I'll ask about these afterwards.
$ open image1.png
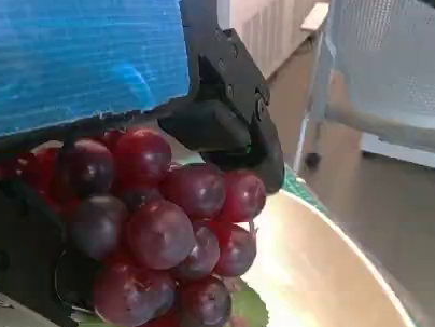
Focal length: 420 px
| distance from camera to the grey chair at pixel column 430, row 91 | 3.3 ft. |
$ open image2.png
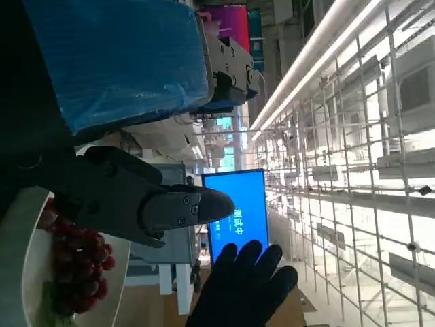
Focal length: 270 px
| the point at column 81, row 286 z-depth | 1.1 ft. |
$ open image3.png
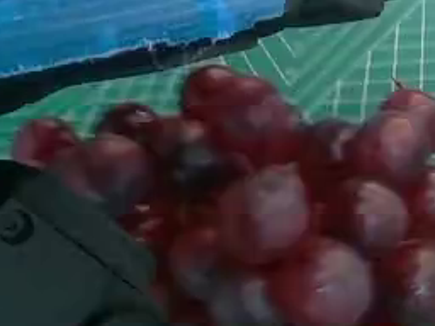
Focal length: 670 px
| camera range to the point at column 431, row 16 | 0.8 ft. |
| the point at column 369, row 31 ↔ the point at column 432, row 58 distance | 0.1 ft. |
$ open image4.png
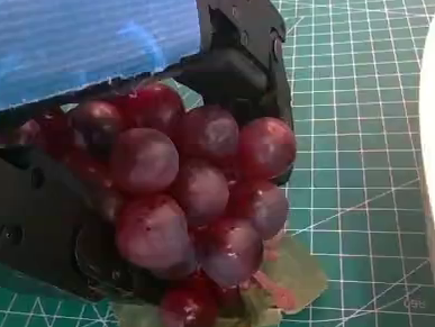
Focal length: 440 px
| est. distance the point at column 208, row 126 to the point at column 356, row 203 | 0.3 ft. |
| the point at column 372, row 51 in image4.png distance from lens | 0.8 ft. |
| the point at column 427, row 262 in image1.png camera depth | 4.7 ft. |
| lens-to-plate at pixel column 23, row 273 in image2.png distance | 0.7 ft. |
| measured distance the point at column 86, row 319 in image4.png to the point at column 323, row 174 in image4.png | 0.3 ft. |
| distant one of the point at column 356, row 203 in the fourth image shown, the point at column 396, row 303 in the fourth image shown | The point at column 356, row 203 in the fourth image shown. |
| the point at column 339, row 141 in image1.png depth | 6.7 ft. |
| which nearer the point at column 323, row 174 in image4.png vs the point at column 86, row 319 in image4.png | The point at column 86, row 319 in image4.png. |
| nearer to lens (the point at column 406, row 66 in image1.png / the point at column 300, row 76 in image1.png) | The point at column 406, row 66 in image1.png. |
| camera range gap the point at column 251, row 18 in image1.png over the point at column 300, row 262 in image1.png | 5.3 ft. |
